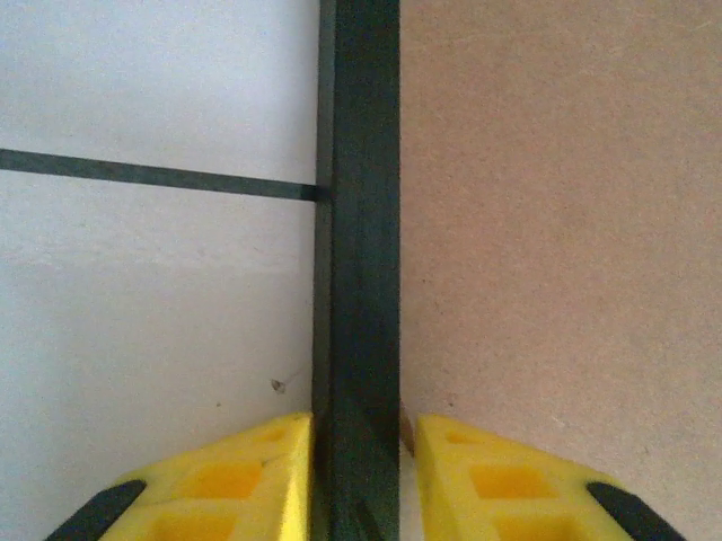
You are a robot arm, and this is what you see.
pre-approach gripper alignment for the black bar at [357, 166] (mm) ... left by 2, up by 51
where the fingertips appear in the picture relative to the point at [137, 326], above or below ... below
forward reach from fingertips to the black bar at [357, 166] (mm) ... 23
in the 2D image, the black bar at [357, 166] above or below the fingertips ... above
